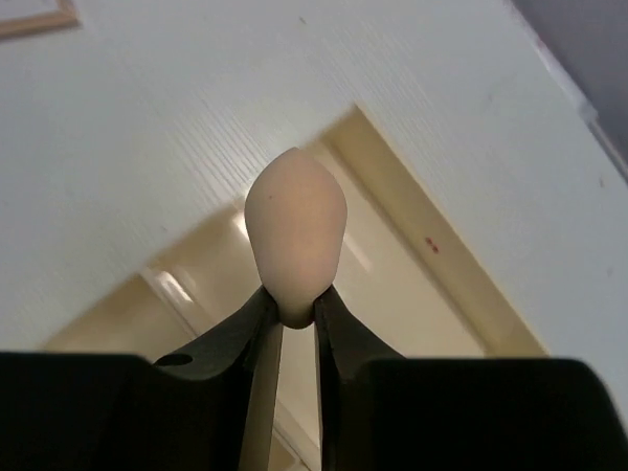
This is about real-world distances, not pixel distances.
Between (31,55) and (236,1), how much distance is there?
15.7cm

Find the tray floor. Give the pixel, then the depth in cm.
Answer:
[384, 274], 32.7 cm

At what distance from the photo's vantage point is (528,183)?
361 millimetres

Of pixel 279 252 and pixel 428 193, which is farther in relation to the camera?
pixel 428 193

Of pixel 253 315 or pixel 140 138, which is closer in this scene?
pixel 253 315

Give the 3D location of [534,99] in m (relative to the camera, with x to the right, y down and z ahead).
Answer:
(0.200, -0.123, 0.368)

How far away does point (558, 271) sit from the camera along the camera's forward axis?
359mm

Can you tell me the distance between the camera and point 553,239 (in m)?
0.361

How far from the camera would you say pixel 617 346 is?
1.190 feet

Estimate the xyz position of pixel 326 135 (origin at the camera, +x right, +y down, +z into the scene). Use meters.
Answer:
(0.009, -0.072, 0.298)

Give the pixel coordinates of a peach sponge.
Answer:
[295,232]

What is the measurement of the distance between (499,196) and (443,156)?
6.2 cm

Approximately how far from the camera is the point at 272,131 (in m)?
0.324

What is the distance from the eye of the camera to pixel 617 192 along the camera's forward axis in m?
0.376

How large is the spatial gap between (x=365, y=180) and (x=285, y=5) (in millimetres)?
159

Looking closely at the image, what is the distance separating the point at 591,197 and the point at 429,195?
211 mm

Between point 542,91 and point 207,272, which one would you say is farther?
point 542,91

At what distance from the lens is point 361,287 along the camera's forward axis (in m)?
0.323

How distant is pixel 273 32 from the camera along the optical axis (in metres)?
0.331
